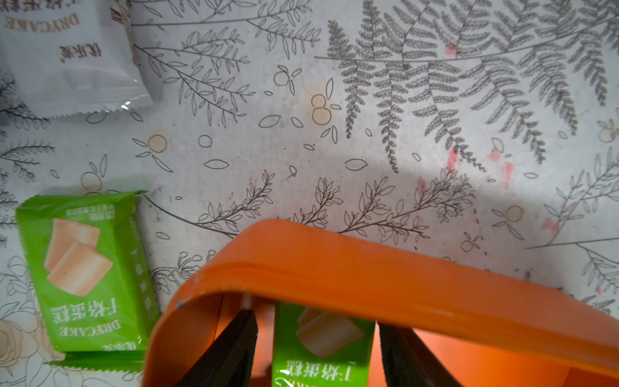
From where the picture was taken, the spot at (437, 212) is about 106 millimeters away.
The range from the camera to the spot at (500, 212) is 107 millimeters.
The camera's distance to the spot at (68, 202) comes out to 96 millimeters.
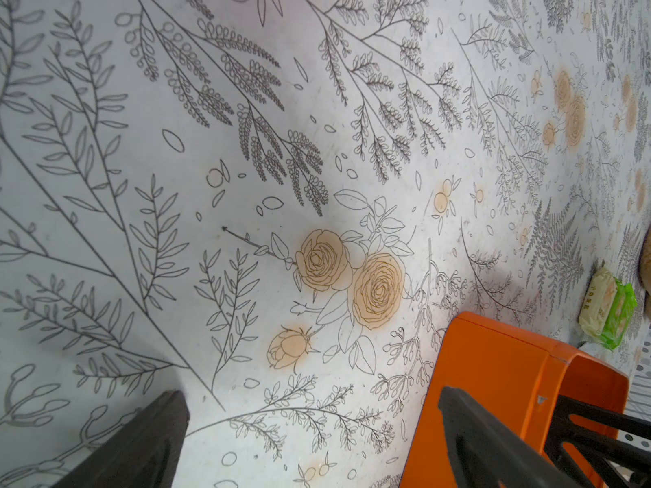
From where the picture was taken, the pale packet near (598, 301) is about 340 millimeters away.
The range from the camera to the spot at (616, 362) is 489 millimeters.
The camera's distance to the spot at (589, 214) comes out to 322 millimeters.
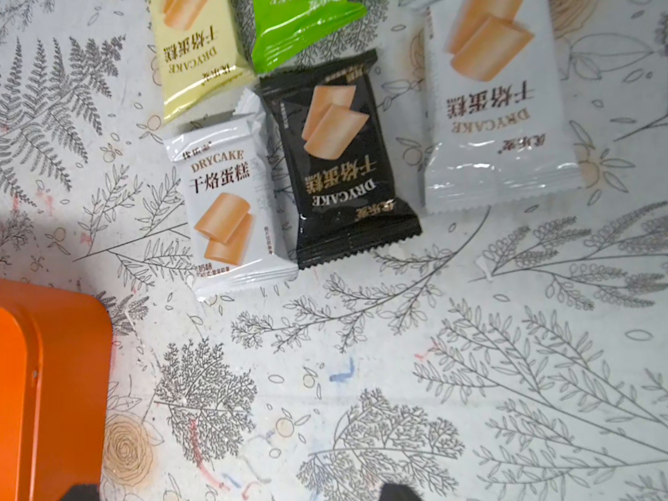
From where the picture was taken, the spot at (333, 99) is about 194 millimeters away.
The range from the camera to the spot at (420, 318) is 201 millimeters.
The camera's distance to the spot at (551, 306) comes out to 196 millimeters.
